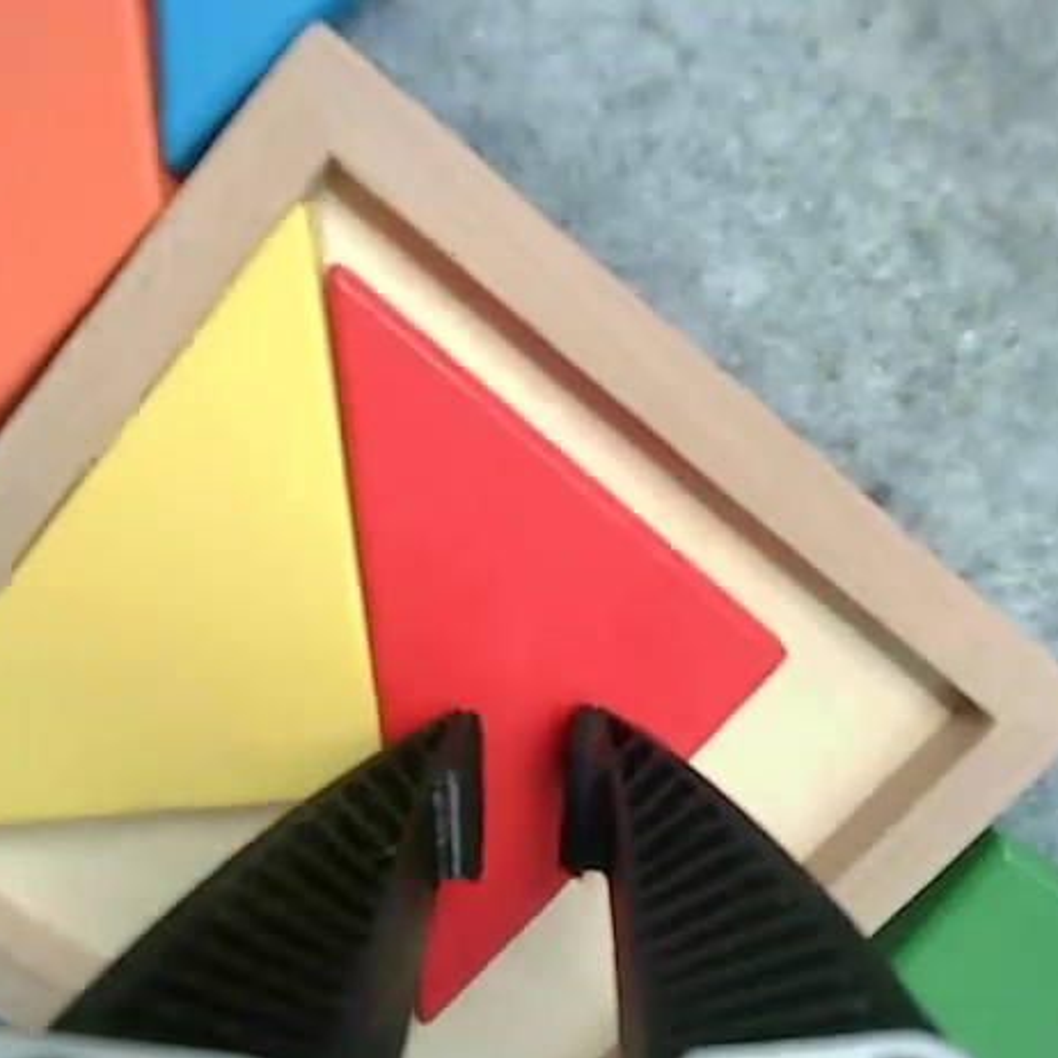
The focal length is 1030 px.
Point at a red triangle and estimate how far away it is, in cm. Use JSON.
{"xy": [527, 601], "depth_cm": 12.1}
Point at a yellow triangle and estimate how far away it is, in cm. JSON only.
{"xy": [170, 658], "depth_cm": 11.7}
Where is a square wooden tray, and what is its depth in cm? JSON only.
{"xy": [914, 711], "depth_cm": 13.1}
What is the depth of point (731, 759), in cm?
13.2
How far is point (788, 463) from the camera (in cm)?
11.5
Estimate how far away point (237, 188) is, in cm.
10.4
